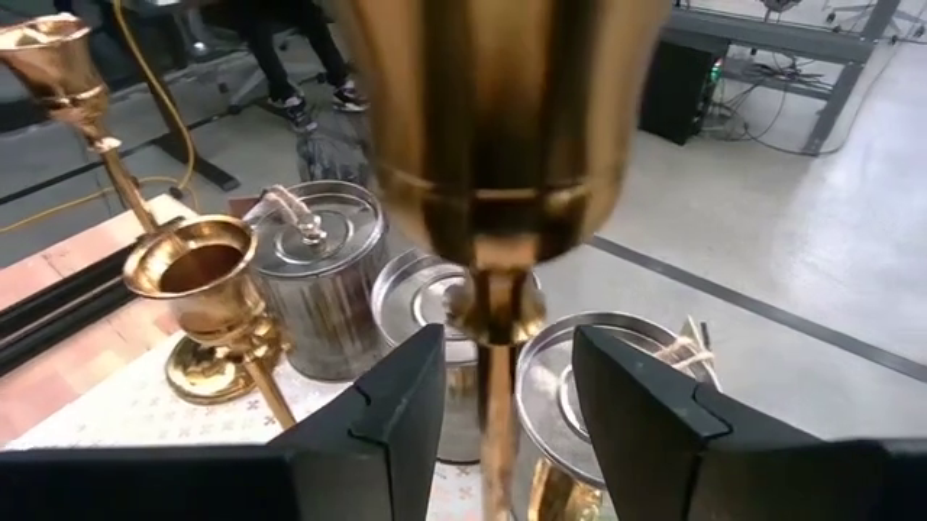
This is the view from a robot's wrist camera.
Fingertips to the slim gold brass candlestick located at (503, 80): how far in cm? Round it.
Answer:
The distance from the fingertips to the slim gold brass candlestick located at (503, 80) is 7 cm.
